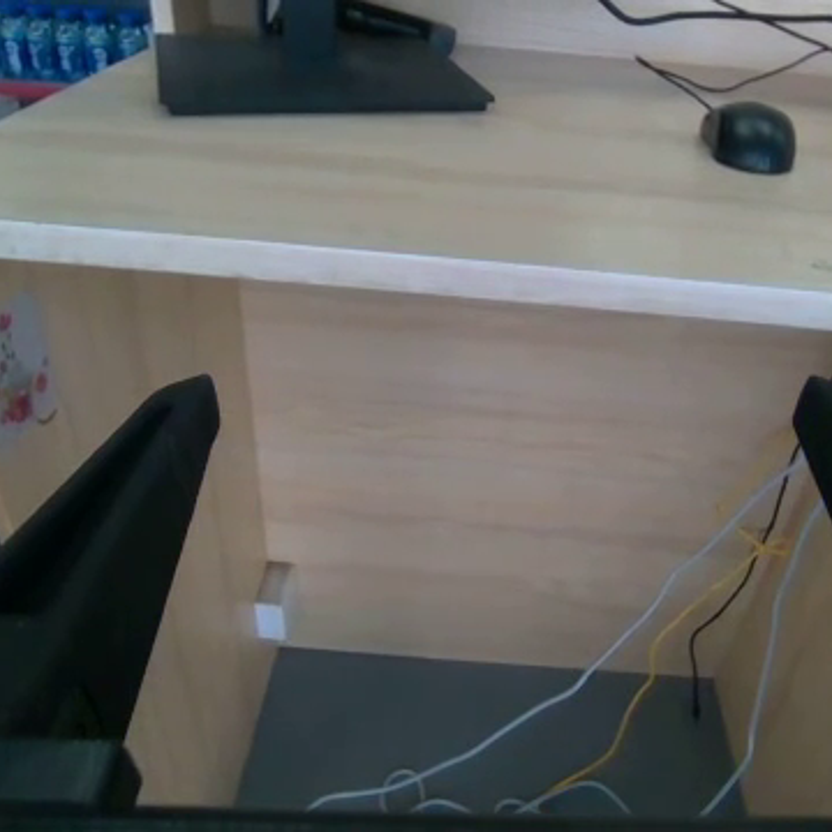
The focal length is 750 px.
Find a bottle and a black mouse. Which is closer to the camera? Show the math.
Bottle: at (49, 68), depth ≈ 164.9 cm
Black mouse: at (747, 130), depth ≈ 49.2 cm
Comparison: 49.2 < 164.9
Closer: black mouse
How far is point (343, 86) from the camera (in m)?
0.493
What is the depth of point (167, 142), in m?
0.424
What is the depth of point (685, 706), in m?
1.299
